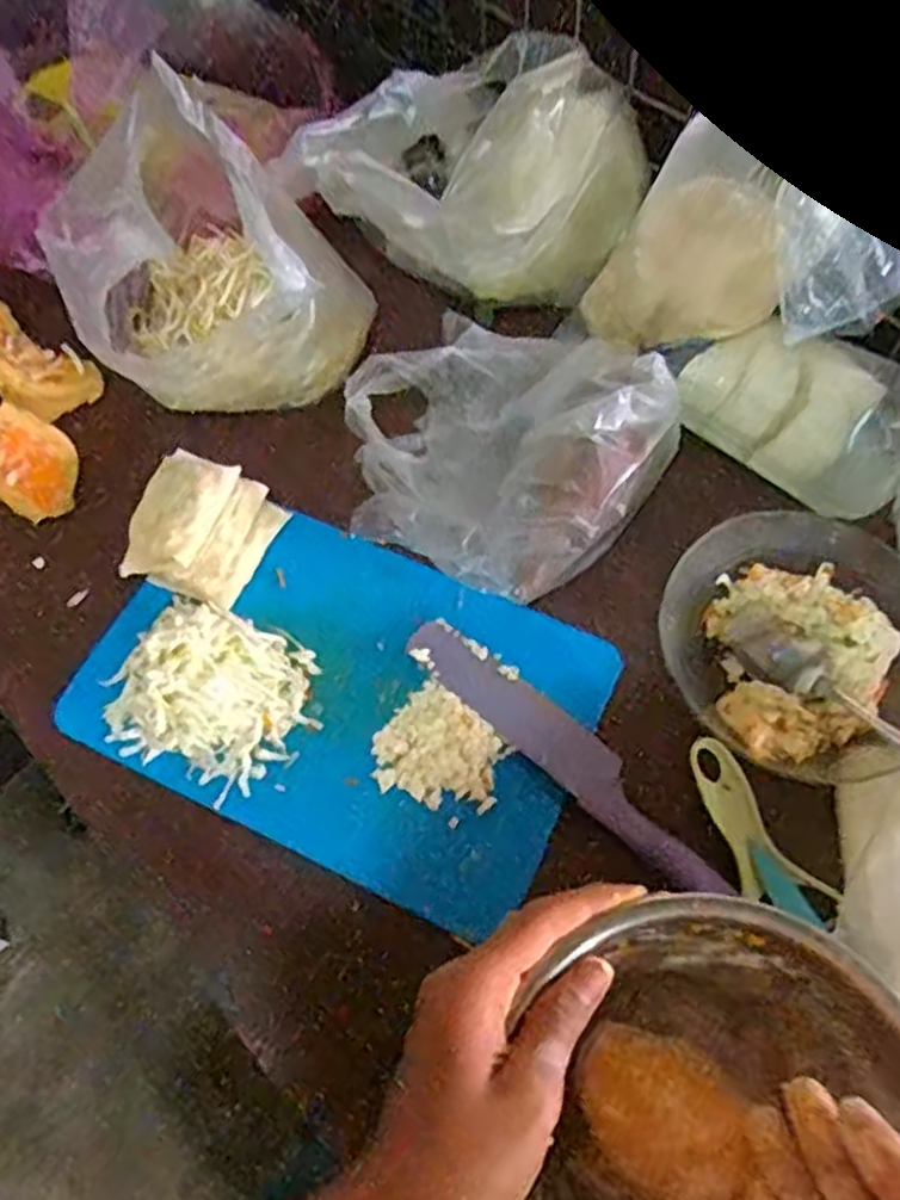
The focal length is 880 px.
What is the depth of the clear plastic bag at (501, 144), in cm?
59.0
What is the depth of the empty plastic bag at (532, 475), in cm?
54.5
